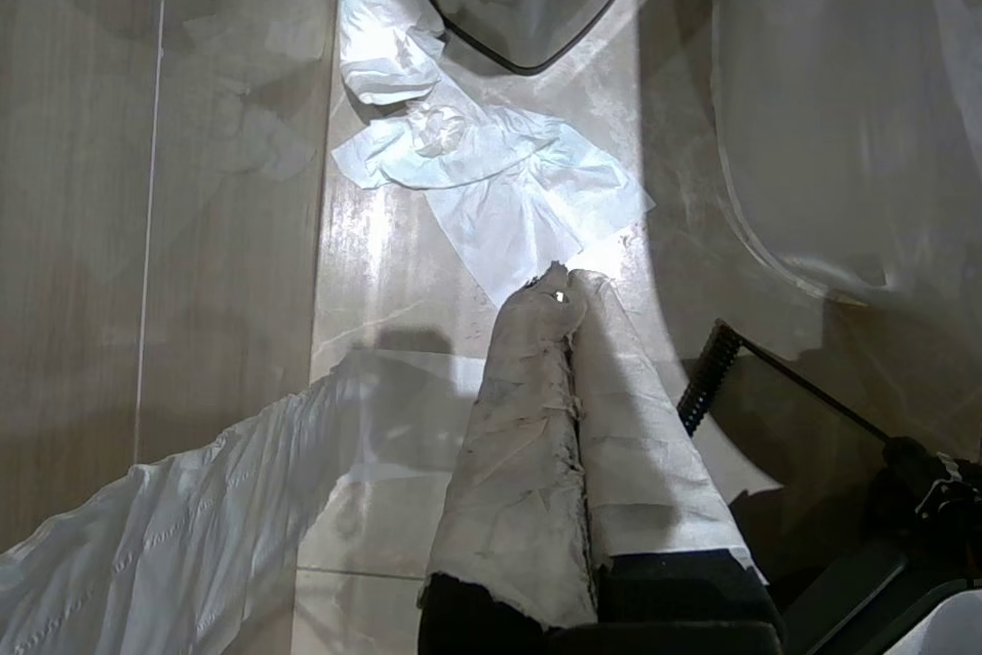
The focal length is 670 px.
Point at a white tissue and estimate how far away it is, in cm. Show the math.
Position in the image: (392, 26)
Edge pixels: (339, 30), (442, 30)
Span in the image = 442 − 339 = 103 px
Actual span ≈ 8.7 cm
Distance from the camera = focal length × actual span / span in the image = 670 × 8.7 / 103 = 56.6 cm
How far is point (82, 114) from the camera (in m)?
0.259
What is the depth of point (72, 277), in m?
0.265
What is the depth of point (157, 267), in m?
0.329
